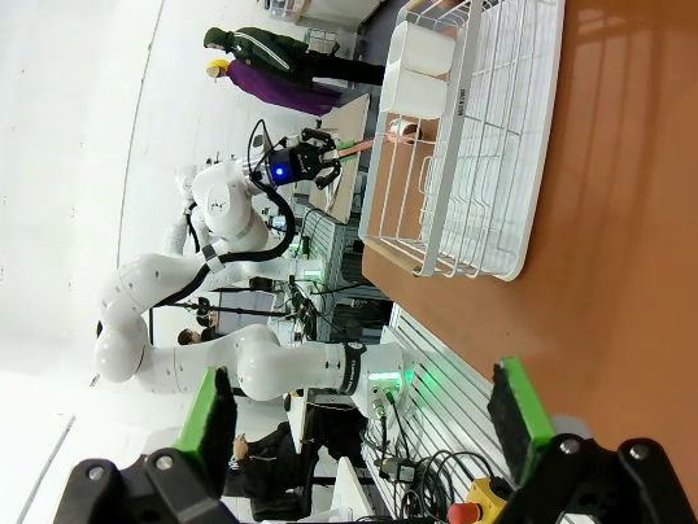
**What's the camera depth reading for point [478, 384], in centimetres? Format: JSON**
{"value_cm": 83.2}

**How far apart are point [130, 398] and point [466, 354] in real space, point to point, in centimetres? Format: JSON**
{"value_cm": 368.5}

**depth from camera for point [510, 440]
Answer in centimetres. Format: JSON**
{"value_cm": 13.7}

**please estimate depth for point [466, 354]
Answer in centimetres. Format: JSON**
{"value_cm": 72.8}

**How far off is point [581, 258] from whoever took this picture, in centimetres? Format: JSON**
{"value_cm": 48.9}

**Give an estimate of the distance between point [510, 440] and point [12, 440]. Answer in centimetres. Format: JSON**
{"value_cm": 380.6}

